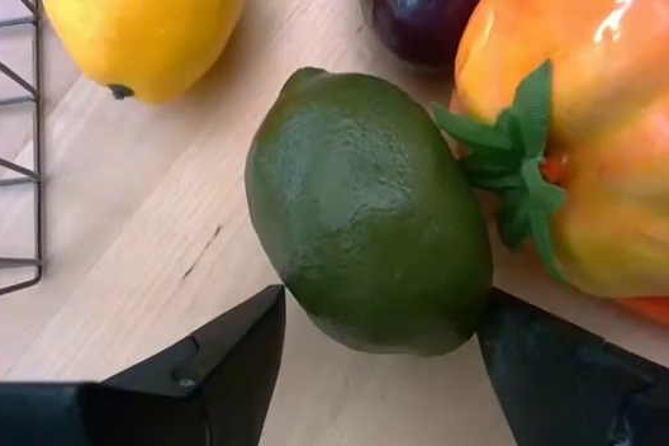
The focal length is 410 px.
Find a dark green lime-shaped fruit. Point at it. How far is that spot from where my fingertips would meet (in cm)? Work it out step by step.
Where the fingertips would meet: at (368, 304), depth ~ 11.0 cm
Dark green lime-shaped fruit: at (368, 214), depth ~ 7.9 cm
Ahead = object depth - fingertip depth = 7.9 - 11.0 = -3.1 cm
Right of the fingertips ~ -0.3 cm
Down from the fingertips ~ -2.2 cm
Distance = sqrt(ahead**2 + right**2 + down**2) = sqrt((-3.1)**2 + (-0.3)**2 + (-2.2)**2) = 3.8 cm
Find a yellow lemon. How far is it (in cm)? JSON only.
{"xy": [143, 42], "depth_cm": 9.8}
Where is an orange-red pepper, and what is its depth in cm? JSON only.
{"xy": [612, 141], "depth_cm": 6.8}
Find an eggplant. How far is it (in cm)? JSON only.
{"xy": [422, 29], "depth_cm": 10.3}
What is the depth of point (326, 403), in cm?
12.6
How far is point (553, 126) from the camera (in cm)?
7.3
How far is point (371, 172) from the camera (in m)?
0.080
